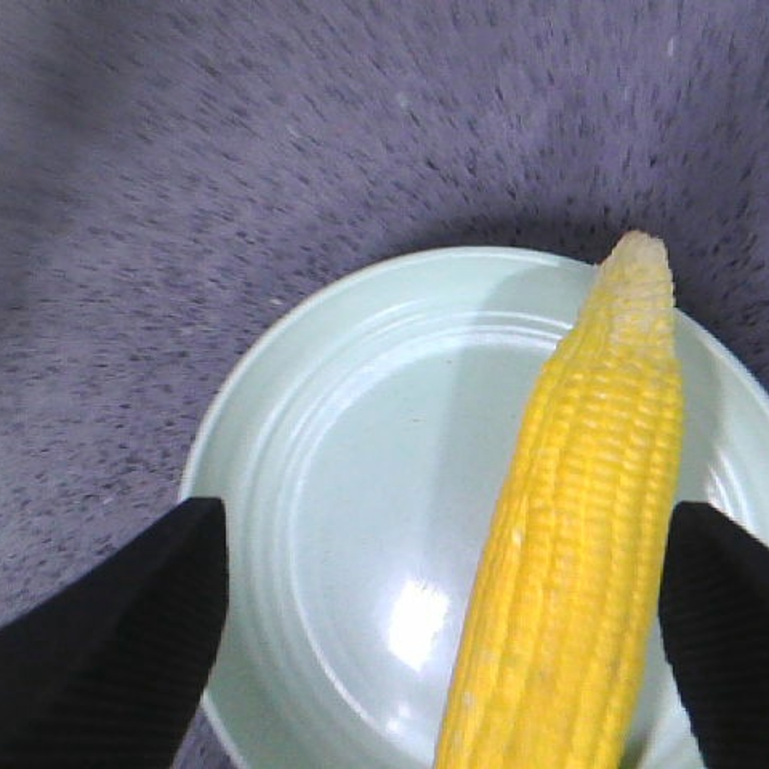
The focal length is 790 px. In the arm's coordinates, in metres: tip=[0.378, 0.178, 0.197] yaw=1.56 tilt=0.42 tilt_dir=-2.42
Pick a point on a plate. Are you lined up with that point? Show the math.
Plate: at (358, 436)
Going straight down, the gripper lands at: (530, 468)
Error right in the picture ≈ -0.066 m
Error up in the picture ≈ -0.004 m
Picture right, in the arm's axes = (cos(yaw), sin(yaw)) = (cos(1.56), sin(1.56)) = (0.011, 1.000)
Picture up, in the arm's axes = (-sin(yaw), cos(yaw)) = (-1.000, 0.011)
Move = error right × picture right + error up × picture up = -0.066 × (0.011, 1.000) + (-0.004) × (-1.000, 0.011) = (0.003, -0.066) m
Goal = tip + move = (0.378, 0.178) + (0.003, -0.066) = (0.381, 0.112) m
Distance to move = √(0.003² + (-0.066)²) = 0.066 m
Lined up (within 0.02 m)? 0.066 ≥ 0.02, so no
